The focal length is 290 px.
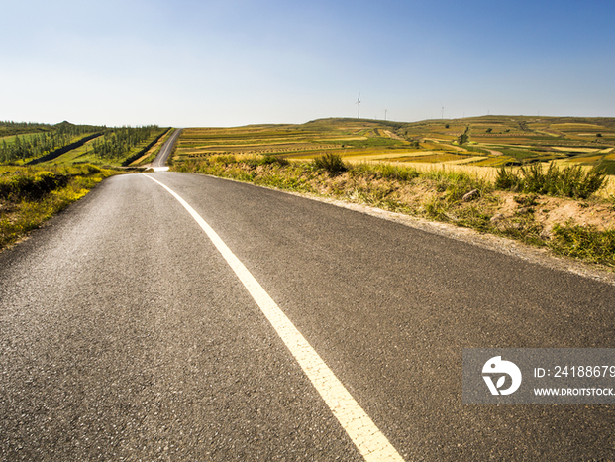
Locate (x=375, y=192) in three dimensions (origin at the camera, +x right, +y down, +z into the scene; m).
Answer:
(1.95, -1.09, 8.46)

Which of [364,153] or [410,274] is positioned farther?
[364,153]

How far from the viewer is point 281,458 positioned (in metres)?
1.40

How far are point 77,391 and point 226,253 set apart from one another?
8.04ft

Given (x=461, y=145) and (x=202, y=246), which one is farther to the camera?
(x=461, y=145)

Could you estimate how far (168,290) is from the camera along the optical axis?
3.14m

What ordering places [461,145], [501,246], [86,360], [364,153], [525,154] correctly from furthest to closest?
[461,145] > [364,153] > [525,154] > [501,246] > [86,360]

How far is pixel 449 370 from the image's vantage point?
6.44ft

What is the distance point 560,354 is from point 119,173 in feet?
129

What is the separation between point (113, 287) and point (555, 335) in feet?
13.8

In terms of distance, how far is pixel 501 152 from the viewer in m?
46.6

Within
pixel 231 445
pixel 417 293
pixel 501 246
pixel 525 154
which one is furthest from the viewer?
pixel 525 154

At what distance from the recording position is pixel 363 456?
141cm

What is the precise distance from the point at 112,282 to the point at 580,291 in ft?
16.4

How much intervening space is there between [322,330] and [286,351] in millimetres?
374

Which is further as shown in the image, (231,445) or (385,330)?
(385,330)

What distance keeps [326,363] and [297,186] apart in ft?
30.9

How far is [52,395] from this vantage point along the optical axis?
1819 mm

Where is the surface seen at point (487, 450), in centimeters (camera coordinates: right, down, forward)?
(87, 106, 143)

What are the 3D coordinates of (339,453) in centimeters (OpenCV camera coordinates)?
(15, 107, 142)

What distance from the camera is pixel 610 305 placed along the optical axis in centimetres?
268

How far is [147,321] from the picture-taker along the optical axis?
2601mm

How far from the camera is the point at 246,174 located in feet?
49.2
